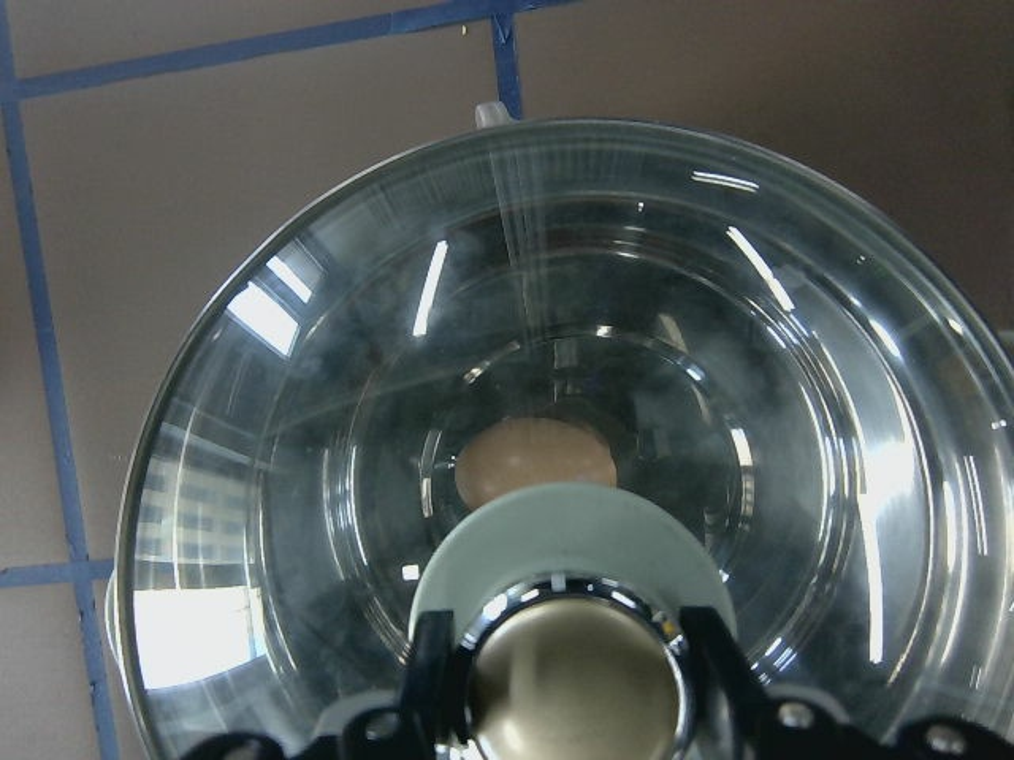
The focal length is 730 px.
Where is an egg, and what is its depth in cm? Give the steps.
Pixel: (518, 452)
Edges: (455, 470), (606, 444)
Size in the image = √((606 − 455)² + (470 − 444)²) = 153 px
True size ≈ 6.2 cm
Depth = focal length × true size ÷ size in the image = 730 × 6.2 ÷ 153 = 29.6 cm
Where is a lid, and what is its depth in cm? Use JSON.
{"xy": [659, 300], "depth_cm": 26.4}
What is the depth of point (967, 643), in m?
0.198
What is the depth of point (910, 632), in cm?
21.6
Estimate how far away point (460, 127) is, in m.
0.333
